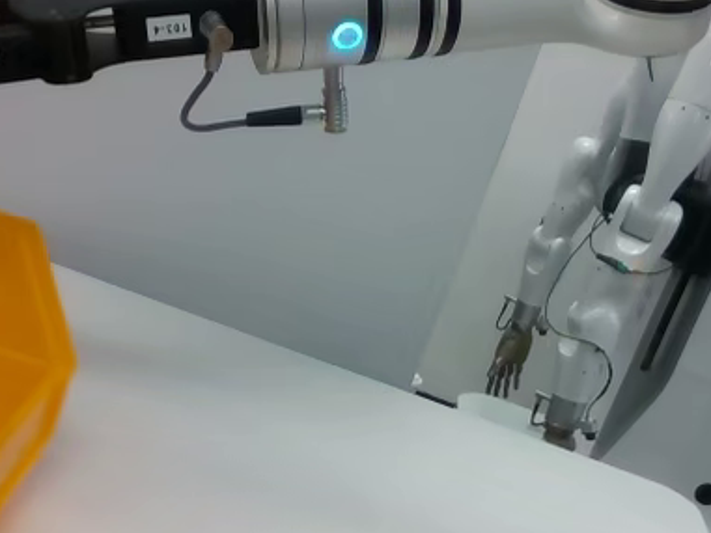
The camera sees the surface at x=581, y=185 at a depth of 219.6 cm.
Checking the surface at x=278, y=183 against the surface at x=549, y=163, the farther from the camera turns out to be the surface at x=549, y=163.
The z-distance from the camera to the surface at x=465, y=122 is 85.4 cm.
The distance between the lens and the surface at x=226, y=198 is 85.8 cm.
